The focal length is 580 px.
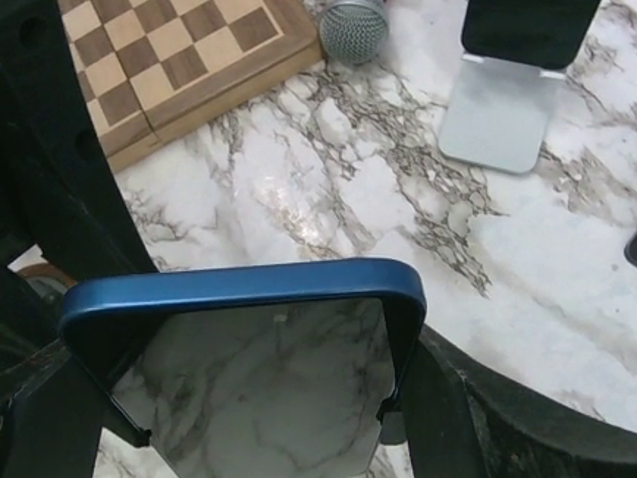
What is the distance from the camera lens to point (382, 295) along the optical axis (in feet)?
0.353

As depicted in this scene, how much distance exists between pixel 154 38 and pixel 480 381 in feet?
1.403

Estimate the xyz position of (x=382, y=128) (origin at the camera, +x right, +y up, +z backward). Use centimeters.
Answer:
(4.6, 8.1, -42.9)

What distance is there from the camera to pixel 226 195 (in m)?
0.429

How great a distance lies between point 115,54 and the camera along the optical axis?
45.1 centimetres

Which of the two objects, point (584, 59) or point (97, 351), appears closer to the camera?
point (97, 351)

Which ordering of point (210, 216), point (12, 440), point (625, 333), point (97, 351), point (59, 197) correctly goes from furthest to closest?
point (210, 216)
point (625, 333)
point (59, 197)
point (97, 351)
point (12, 440)

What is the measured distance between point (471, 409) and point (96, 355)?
0.075 meters

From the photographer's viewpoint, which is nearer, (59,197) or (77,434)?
(77,434)

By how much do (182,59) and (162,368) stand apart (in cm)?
36.6

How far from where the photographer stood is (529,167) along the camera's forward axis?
39.8 cm

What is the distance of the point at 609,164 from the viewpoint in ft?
1.307

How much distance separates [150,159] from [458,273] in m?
0.248

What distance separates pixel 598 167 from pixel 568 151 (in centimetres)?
2.1

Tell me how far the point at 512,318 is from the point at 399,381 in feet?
0.844

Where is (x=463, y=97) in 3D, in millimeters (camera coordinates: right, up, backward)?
(102, 101, -421)

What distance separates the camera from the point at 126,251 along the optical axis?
167 millimetres

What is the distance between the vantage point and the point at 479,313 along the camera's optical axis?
0.380m

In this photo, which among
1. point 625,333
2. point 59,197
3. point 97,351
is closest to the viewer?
point 97,351

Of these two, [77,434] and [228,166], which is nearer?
[77,434]

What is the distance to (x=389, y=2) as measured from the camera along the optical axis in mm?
461

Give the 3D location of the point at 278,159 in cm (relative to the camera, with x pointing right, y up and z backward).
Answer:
(-3.1, 6.0, -43.3)

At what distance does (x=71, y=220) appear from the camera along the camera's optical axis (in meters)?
0.165
